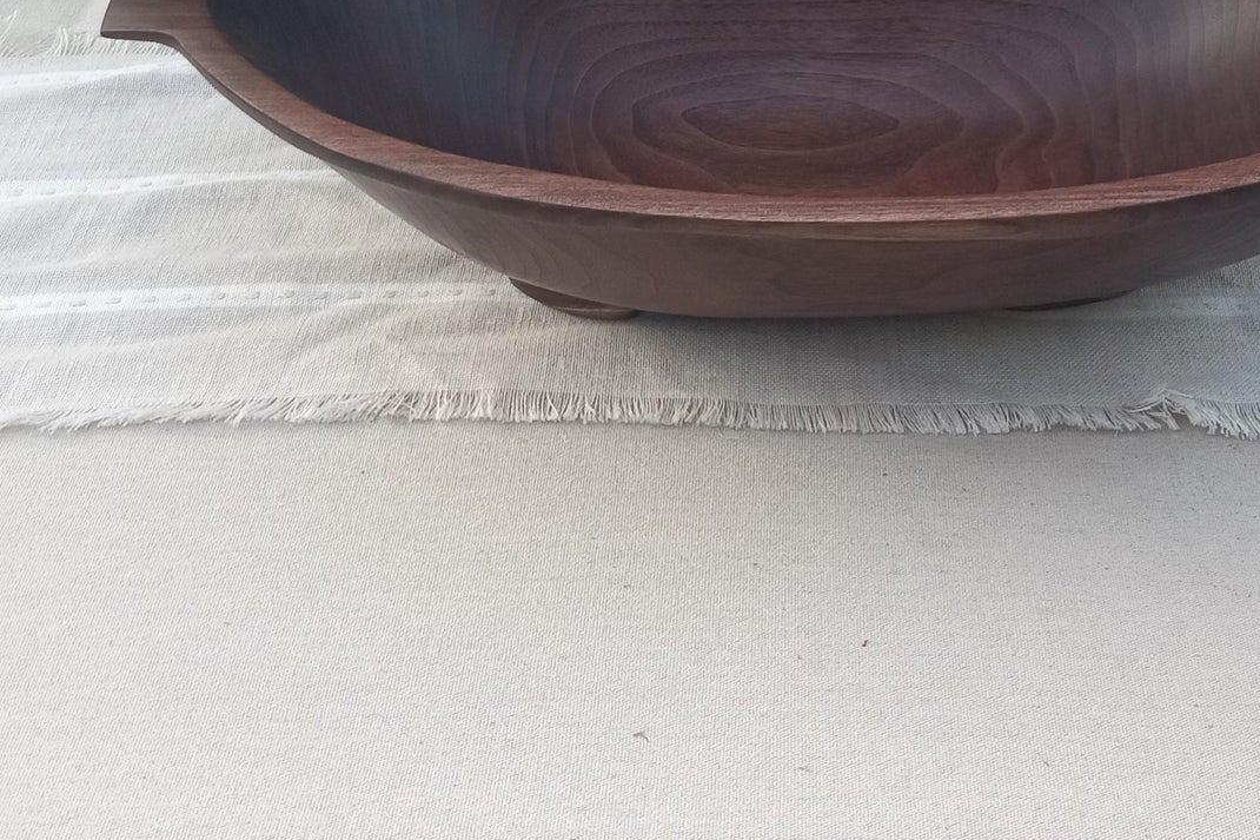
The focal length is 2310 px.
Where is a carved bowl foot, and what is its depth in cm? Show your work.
Position in the image: (574, 304)
Opposite edges: (509, 280), (635, 316)
Apparent size = √((635 − 509)² + (316 − 280)²) = 131 px
Physical size ≈ 5.2 cm
Depth = focal length × physical size ÷ apparent size = 2310 × 5.2 ÷ 131 = 91.7 cm
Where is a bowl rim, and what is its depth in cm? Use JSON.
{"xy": [377, 154], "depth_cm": 76.8}
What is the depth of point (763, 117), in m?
1.011
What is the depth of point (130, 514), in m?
0.837
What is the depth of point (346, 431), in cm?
87.7
